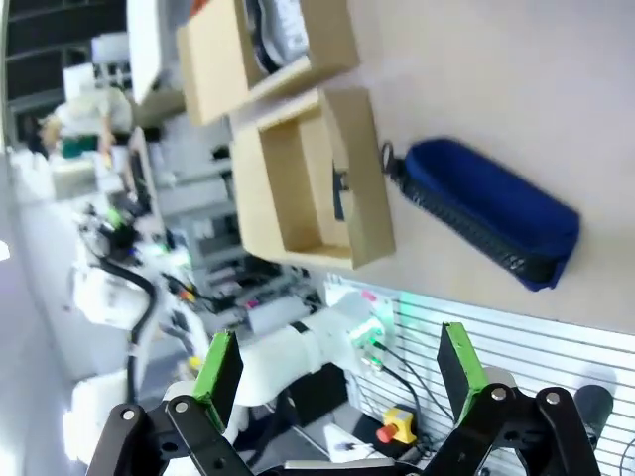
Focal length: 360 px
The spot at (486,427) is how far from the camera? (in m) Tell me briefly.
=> Roughly 0.08 metres.
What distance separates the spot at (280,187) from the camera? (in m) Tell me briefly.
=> Around 0.62 metres.
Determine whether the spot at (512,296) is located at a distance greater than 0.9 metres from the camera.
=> No.
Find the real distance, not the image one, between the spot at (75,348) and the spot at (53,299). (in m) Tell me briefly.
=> About 0.83 metres.
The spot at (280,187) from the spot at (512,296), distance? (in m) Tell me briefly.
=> Close to 0.41 metres.
